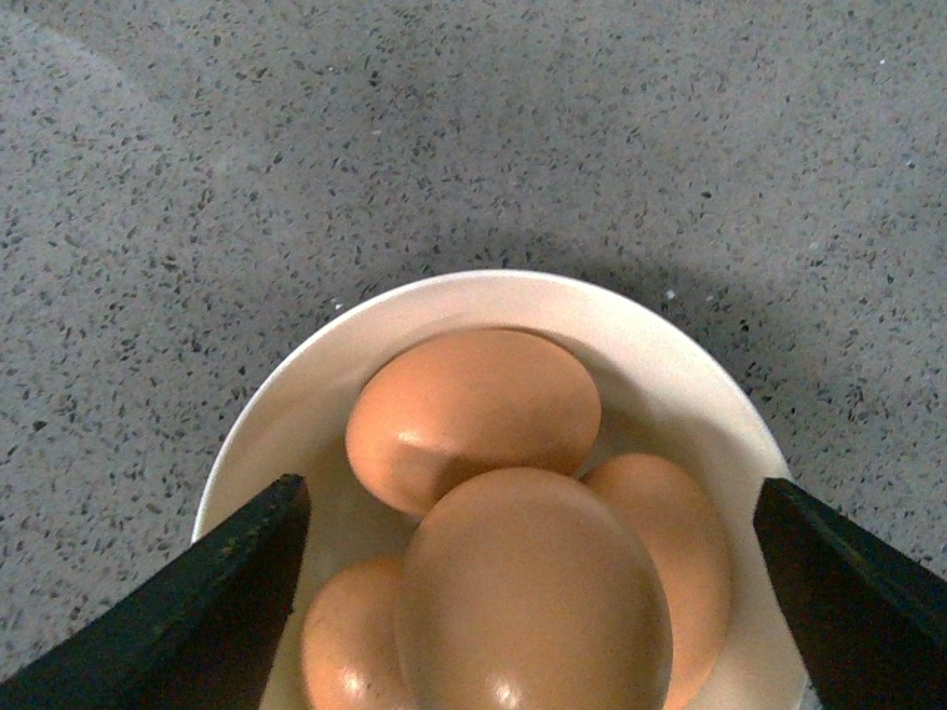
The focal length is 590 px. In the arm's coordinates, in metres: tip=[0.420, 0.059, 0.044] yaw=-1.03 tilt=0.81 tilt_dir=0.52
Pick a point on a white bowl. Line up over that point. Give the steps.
White bowl: pixel (672, 403)
Spot straight below the gripper: (520, 494)
Gap right in the picture ≈ 0.036 m
Gap up in the picture ≈ 0.021 m
Picture right, in the arm's axes = (cos(yaw), sin(yaw)) = (cos(-1.03), sin(-1.03)) = (0.515, -0.857)
Picture up, in the arm's axes = (-sin(yaw), cos(yaw)) = (0.857, 0.515)
Move = gap right × picture right + gap up × picture up = 0.036 × (0.515, -0.857) + 0.021 × (0.857, 0.515) = (0.037, -0.020) m
Goal = tip + move = (0.420, 0.059) + (0.037, -0.020) = (0.457, 0.039) m
Distance to move = √(0.037² + (-0.020)²) = 0.042 m
Lined up to begin with (within 0.02 m)? 0.042 ≥ 0.02, so no
